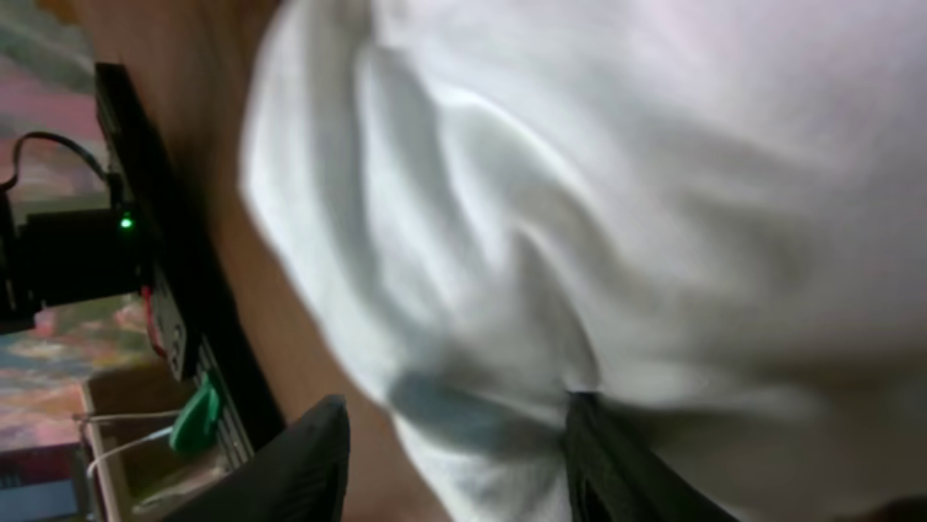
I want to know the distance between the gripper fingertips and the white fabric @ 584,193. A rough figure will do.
about 2 in

